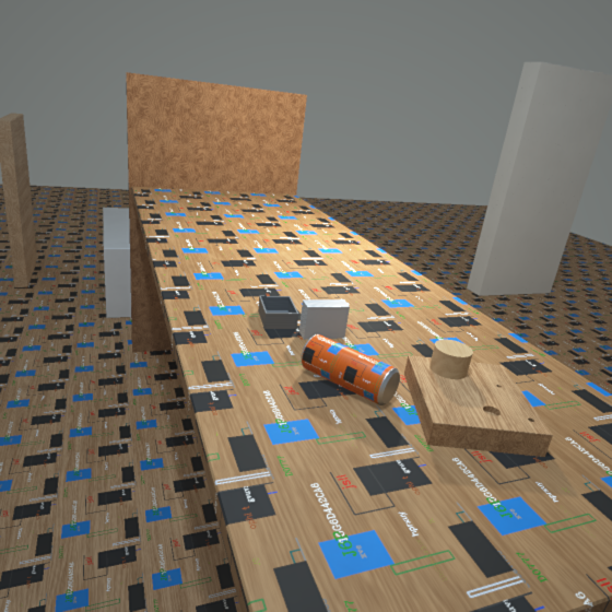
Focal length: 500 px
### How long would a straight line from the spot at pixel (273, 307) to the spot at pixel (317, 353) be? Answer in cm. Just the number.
24

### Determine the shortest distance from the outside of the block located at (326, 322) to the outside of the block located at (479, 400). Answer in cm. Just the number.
13

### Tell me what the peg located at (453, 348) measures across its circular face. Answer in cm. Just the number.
5

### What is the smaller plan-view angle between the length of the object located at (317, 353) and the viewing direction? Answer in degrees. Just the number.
55

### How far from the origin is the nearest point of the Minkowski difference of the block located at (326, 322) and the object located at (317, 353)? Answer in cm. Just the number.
7

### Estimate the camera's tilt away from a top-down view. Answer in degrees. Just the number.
67

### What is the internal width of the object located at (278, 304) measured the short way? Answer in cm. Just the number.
5

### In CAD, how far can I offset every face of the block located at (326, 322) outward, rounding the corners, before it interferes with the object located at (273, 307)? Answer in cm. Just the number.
1

